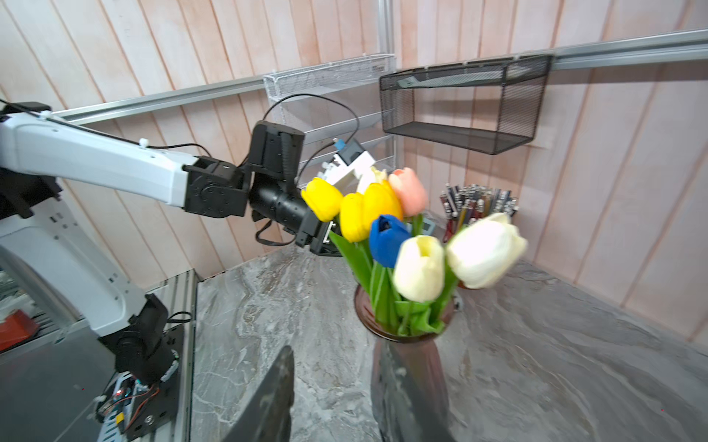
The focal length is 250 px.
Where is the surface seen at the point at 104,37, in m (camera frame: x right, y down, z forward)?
(-0.495, -0.357, 0.520)

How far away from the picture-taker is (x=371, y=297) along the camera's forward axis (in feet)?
0.848

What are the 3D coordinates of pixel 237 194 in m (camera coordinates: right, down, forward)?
(-0.133, -0.029, 0.323)

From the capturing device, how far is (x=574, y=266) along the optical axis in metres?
0.499

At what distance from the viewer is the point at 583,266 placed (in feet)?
1.593

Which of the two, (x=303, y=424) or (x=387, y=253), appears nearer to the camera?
(x=387, y=253)

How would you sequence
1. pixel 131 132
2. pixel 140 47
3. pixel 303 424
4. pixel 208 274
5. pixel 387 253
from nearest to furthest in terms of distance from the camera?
pixel 387 253, pixel 303 424, pixel 140 47, pixel 131 132, pixel 208 274

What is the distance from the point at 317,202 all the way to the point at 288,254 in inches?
20.21

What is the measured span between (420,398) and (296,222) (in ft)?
0.921

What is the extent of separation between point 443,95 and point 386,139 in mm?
208

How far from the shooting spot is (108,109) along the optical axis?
21.02 inches

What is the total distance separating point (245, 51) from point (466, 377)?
80.4 centimetres

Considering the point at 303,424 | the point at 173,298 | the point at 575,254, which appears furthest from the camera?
the point at 173,298

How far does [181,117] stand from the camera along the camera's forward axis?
2.029ft

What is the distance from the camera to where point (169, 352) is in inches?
18.26

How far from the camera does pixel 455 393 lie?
1.191 ft

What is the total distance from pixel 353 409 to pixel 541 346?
314mm

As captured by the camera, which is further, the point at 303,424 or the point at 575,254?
the point at 575,254

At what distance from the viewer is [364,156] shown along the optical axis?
32.1 centimetres

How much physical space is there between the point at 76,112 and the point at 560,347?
3.246 ft

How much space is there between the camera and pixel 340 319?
0.509 meters

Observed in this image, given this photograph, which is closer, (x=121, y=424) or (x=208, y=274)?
(x=121, y=424)

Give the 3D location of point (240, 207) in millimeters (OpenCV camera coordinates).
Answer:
(-132, -13, 332)
